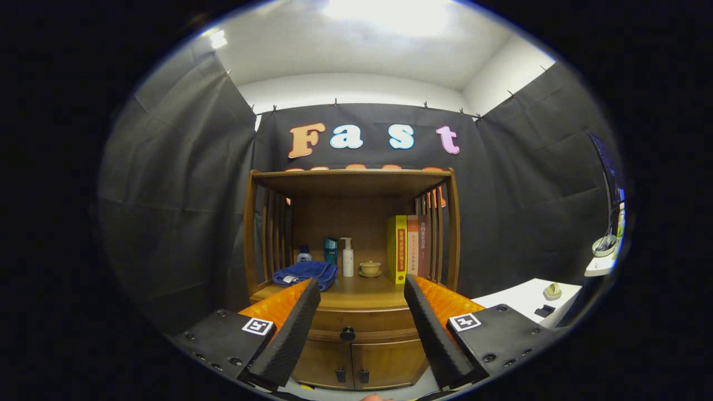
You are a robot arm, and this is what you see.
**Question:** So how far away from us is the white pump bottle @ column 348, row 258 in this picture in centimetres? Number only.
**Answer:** 72.3

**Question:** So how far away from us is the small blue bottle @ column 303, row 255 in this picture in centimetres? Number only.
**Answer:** 72.8

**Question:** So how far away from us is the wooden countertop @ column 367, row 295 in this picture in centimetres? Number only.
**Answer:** 50.3

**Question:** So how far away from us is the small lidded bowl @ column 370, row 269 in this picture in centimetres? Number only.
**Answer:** 69.4

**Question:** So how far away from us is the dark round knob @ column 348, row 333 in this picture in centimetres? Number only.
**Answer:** 36.7

